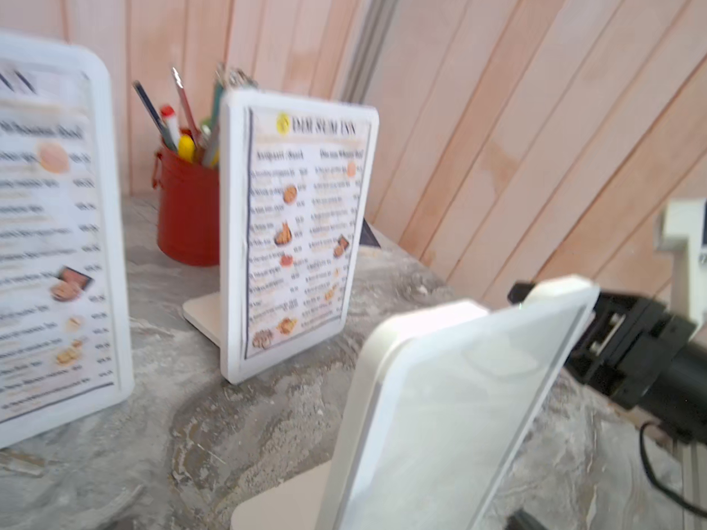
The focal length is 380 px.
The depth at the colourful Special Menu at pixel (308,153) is 30.2 centimetres.
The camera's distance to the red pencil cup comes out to 41.6 centimetres.
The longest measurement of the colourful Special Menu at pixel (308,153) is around 18.8 centimetres.
